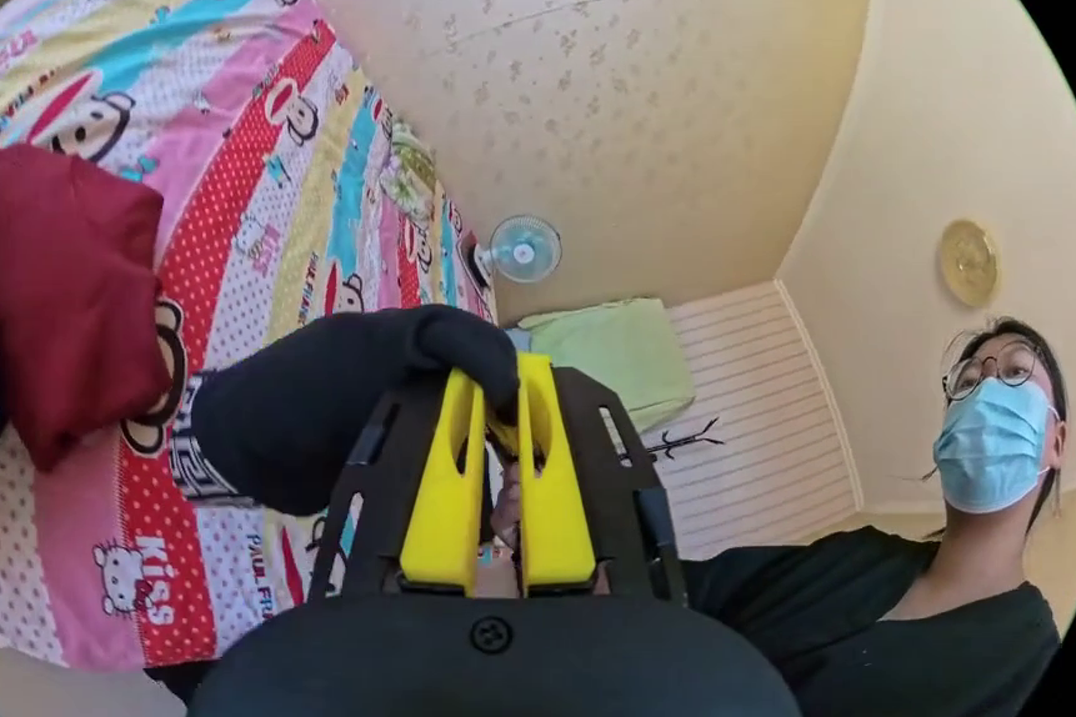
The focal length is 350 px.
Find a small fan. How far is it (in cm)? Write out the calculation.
Pixel: (521, 246)
Edges: (511, 217), (515, 282)
Size in the image = √((515 - 511)² + (282 - 217)²) = 65 px
Physical size ≈ 32.4 cm
Distance = focal length · physical size / size in the image = 350 · 32.4 / 65 = 174.5 cm
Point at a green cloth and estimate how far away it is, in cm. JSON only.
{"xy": [629, 346], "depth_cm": 253.6}
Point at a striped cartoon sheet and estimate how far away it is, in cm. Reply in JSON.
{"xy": [271, 84], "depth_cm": 55.5}
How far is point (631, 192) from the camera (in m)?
1.713
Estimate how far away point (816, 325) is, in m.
2.173
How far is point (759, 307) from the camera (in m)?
2.612
